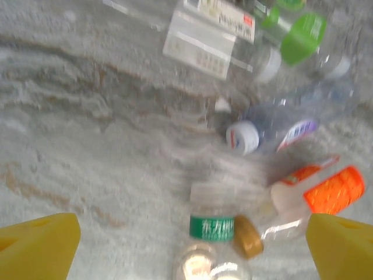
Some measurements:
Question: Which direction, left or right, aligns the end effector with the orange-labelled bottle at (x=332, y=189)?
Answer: Right!

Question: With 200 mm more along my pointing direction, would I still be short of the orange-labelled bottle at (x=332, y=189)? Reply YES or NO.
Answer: NO

